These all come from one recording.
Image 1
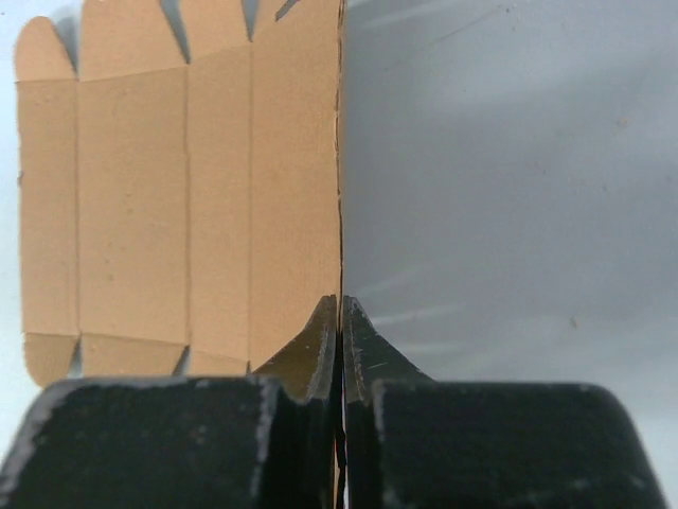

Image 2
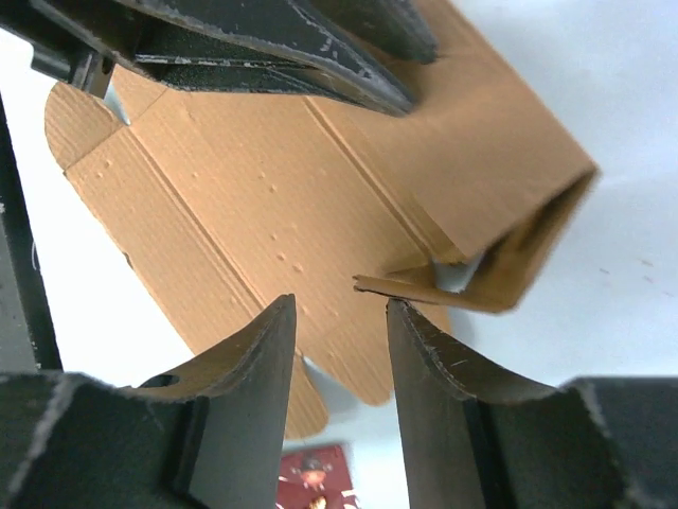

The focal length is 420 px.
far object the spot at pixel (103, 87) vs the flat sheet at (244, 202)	the flat sheet at (244, 202)
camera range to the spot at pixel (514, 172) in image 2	5.1 in
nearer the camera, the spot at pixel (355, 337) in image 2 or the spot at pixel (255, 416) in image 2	the spot at pixel (255, 416) in image 2
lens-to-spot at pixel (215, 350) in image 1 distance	10.0 in
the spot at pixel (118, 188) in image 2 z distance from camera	9.8 in
